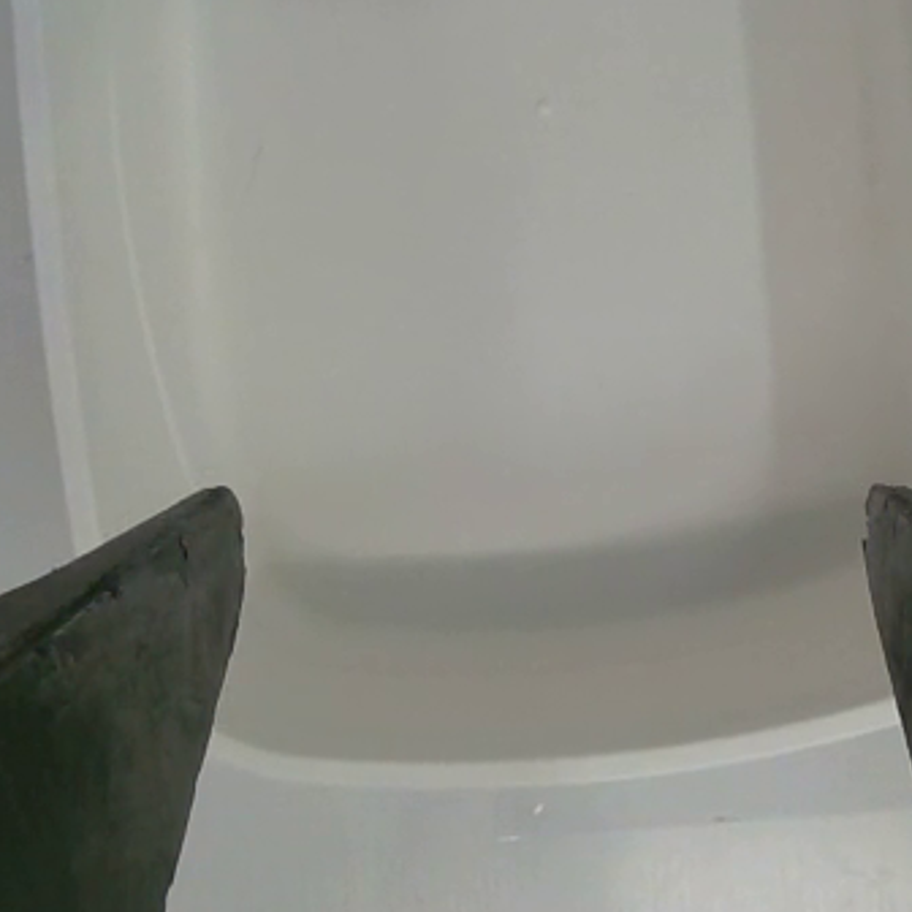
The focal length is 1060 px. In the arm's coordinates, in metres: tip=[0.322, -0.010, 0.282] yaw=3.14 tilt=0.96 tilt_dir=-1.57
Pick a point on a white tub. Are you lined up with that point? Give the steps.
White tub: at (514, 150)
Spot straight below the gripper: (563, 485)
Offset right in the picture ≈ -0.018 m
Offset up in the picture ≈ 0.134 m
Picture right, in the arm's axes = (cos(yaw), sin(yaw)) = (cos(3.14), sin(3.14)) = (-1.000, 0.002)
Picture up, in the arm's axes = (-sin(yaw), cos(yaw)) = (-0.002, -1.000)
Move = offset right × picture right + offset up × picture up = -0.018 × (-1.000, 0.002) + 0.134 × (-0.002, -1.000) = (0.018, -0.134) m
Target = tip + move = (0.322, -0.010) + (0.018, -0.134) = (0.340, -0.144) m
Distance to move = √(0.018² + (-0.134)²) = 0.135 m
Lined up (within 0.02 m)? 0.135 ≥ 0.02, so no
